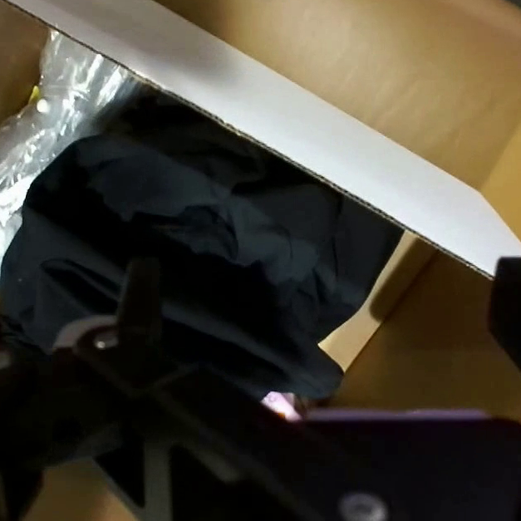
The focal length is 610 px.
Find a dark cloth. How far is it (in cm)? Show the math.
Pixel: (169, 191)
Endpoints: (27, 199), (348, 317)
Span in pixels = sqrt((348 - 27)^2 + (317 - 199)^2) = 342 px
Actual span: about 26.7 cm
Depth = focal length * actual span / span in pixels = 610 * 26.7 / 342 = 47.6 cm
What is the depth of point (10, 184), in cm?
48.2
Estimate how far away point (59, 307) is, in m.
0.426
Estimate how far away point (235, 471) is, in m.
0.078
